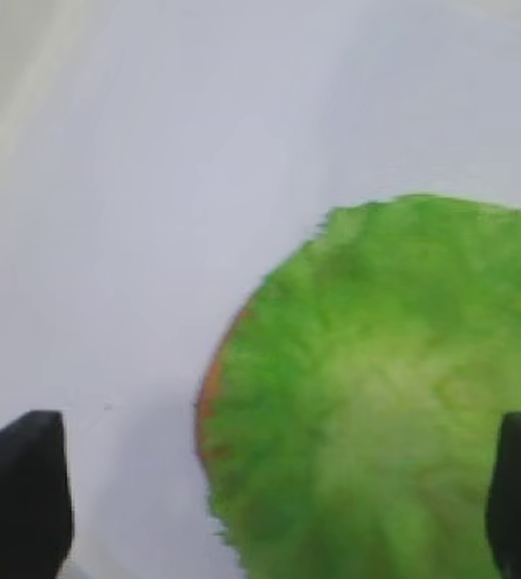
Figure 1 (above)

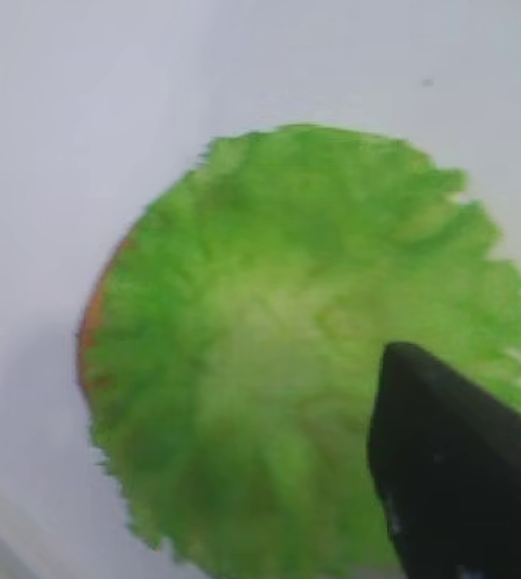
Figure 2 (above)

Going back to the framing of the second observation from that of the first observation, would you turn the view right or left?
right
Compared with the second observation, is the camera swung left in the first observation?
yes
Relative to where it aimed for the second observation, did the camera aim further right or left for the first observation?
left
